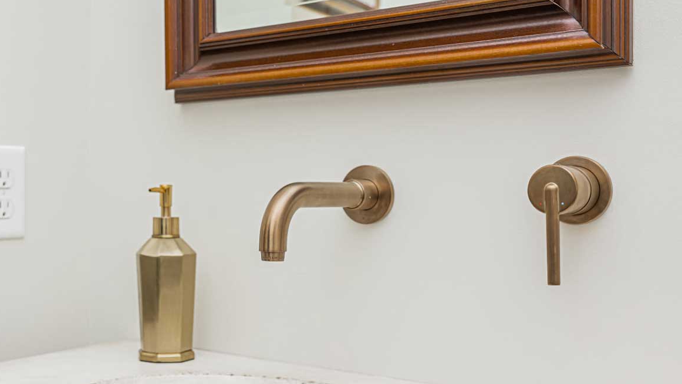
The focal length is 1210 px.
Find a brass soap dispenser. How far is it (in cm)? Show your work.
Location: (165, 287)
Opposite edges: (165, 184), (168, 360)
Apparent size = √((168 - 165)² + (360 - 184)²) = 176 px
Physical size ≈ 20.6 cm
Distance = focal length · physical size / apparent size = 1210 · 20.6 / 176 = 141.6 cm
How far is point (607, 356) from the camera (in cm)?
121.9
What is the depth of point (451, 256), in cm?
130.5
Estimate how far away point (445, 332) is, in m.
1.313
